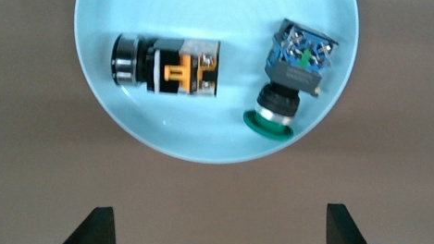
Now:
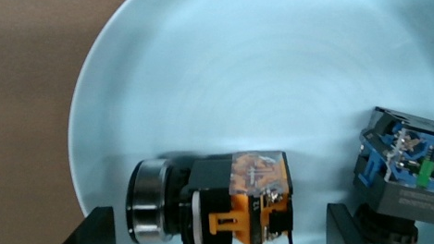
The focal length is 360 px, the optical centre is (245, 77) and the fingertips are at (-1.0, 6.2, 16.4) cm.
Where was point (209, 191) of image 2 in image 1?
[166, 51]
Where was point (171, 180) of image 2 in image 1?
[141, 46]
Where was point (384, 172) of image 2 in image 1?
[279, 55]
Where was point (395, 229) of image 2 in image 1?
[282, 93]
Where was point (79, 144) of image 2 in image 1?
[81, 18]
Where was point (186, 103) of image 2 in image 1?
[156, 0]
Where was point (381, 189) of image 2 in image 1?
[276, 65]
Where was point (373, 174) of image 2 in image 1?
[274, 59]
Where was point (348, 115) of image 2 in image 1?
[266, 22]
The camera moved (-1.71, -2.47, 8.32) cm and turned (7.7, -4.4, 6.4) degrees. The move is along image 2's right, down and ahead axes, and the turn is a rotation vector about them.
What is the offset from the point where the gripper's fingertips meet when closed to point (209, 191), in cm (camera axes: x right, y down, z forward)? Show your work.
Match in image 1: (166, 51)
Lens distortion: small
With the camera's turn undone = (166, 51) rotated by (-7.7, 4.4, -6.4) degrees = (195, 107)
Parallax in y = 107 − 191 = -84 px
Pixels from centre = 107 − 77 = 30 px
Depth = (focal length × move down − pixels from centre × move ahead) ÷ parallax = (360 × (-2.47) − 30 × 8.32) ÷ (-84) = (-889.2 − 249.6) ÷ (-84) = -1138.8 ÷ (-84) = 13.6 cm
Right of the camera = (x − centre x) × depth ÷ focal length = (209 − 245) × 13.6 ÷ 360 = -1.4 cm
Down from the camera = (y − centre y) × depth ÷ focal length = (191 − 77) × 13.6 ÷ 360 = 4.3 cm
Offset = (right, down, depth) − fingertips = (-1.4, 4.3, 13.6) − (-1.0, 6.2, 16.4) = (-0.4, -1.9, -2.8) cm
Between the fingers? no
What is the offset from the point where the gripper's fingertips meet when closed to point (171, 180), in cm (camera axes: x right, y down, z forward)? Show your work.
Match in image 1: (141, 46)
Lens distortion: small
With the camera's turn undone = (141, 46) rotated by (-7.7, 4.4, -6.4) degrees = (170, 105)
Parallax in y = 105 − 180 = -75 px
Pixels from centre = 105 − 77 = 28 px
Depth = (focal length × move down − pixels from centre × move ahead) ÷ parallax = (360 × (-2.47) − 28 × 8.32) ÷ (-75) = (-889.2 − 232.96) ÷ (-75) = -1122.16 ÷ (-75) = 15.0 cm
Right of the camera = (x − centre x) × depth ÷ focal length = (171 − 245) × 15.0 ÷ 360 = -3.1 cm
Down from the camera = (y − centre y) × depth ÷ focal length = (180 − 77) × 15.0 ÷ 360 = 4.3 cm
Offset = (right, down, depth) − fingertips = (-3.1, 4.3, 15.0) − (-1.0, 6.2, 16.4) = (-2.1, -1.9, -1.4) cm
Between the fingers? no
